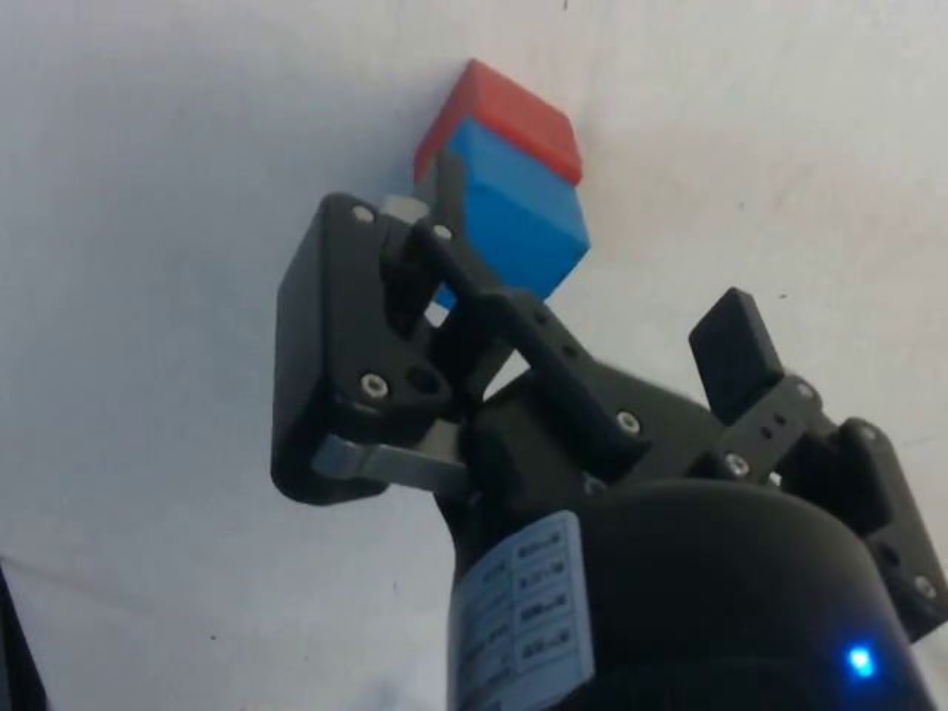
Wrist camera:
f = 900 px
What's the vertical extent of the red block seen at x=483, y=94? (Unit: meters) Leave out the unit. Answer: 0.051
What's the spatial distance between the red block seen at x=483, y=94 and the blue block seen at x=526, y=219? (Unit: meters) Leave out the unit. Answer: 0.071
